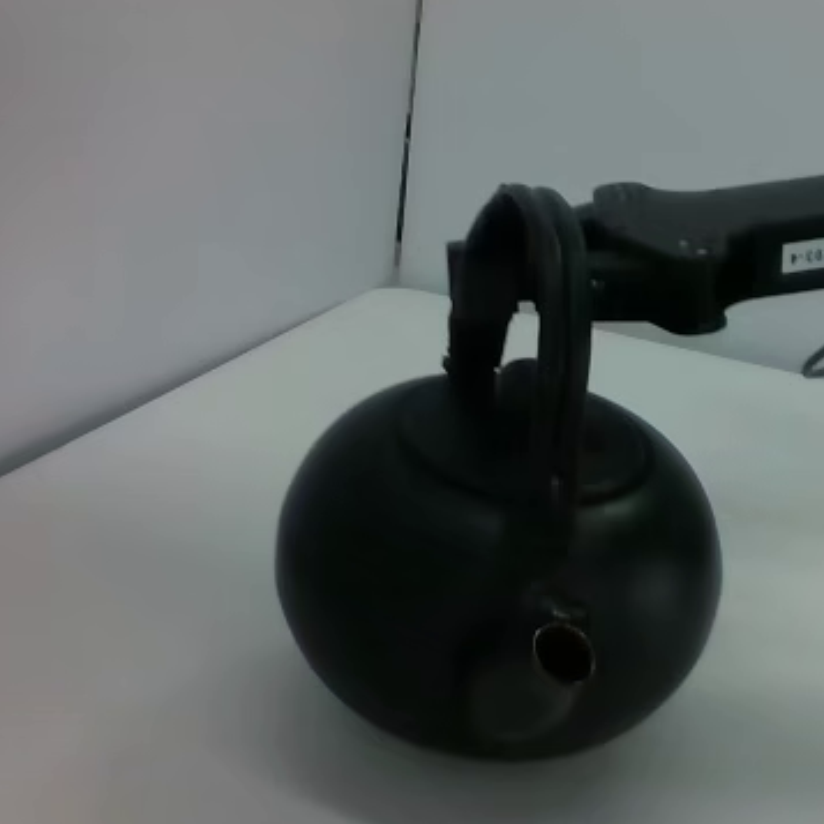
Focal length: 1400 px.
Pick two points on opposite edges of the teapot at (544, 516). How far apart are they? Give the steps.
Real size ≈ 12.1 cm
Edges: (375, 395), (709, 634)
Apparent size = √((709 − 375)² + (634 − 395)²) = 411 px
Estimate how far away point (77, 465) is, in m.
0.60
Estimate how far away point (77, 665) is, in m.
0.47
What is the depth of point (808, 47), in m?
0.76
